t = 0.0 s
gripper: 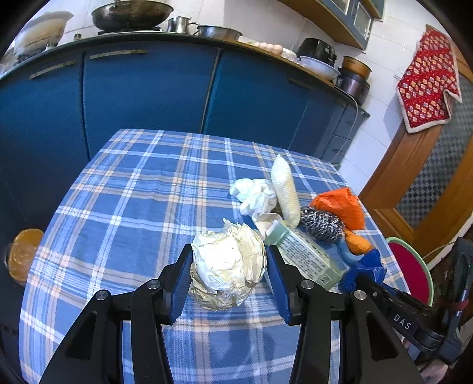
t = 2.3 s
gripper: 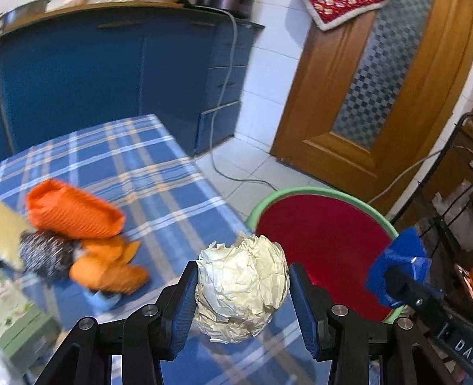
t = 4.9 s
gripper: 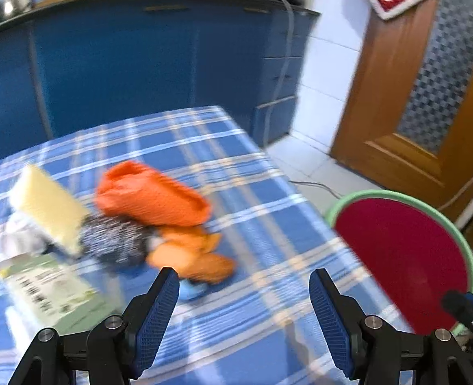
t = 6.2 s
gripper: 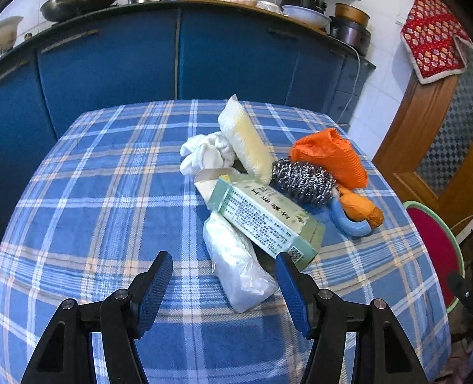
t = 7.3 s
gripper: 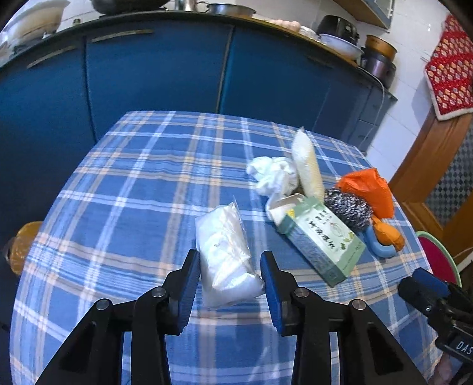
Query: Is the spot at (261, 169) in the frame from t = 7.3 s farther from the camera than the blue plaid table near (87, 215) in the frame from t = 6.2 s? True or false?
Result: True
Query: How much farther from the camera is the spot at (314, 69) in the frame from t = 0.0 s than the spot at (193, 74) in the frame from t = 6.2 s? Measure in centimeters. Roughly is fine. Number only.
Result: 12
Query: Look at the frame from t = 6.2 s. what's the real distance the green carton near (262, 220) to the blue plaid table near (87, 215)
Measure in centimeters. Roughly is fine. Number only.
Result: 17
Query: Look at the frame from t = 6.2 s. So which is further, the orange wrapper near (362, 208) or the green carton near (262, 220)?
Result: orange wrapper
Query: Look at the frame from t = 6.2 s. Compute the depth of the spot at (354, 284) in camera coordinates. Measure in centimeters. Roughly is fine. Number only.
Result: 14
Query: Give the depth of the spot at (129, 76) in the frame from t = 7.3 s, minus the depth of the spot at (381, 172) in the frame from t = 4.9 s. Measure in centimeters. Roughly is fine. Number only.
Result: -81
